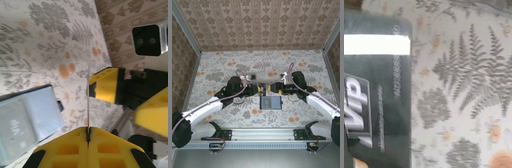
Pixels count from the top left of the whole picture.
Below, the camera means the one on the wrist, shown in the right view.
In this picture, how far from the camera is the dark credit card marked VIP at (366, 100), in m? 0.127 m.
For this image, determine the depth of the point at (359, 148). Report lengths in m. 0.141 m.
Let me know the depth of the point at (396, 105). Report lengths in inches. 4.7 in.
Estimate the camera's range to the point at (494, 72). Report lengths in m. 0.320 m.
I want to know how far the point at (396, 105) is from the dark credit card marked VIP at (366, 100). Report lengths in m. 0.015 m.
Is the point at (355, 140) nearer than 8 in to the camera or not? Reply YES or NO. YES.
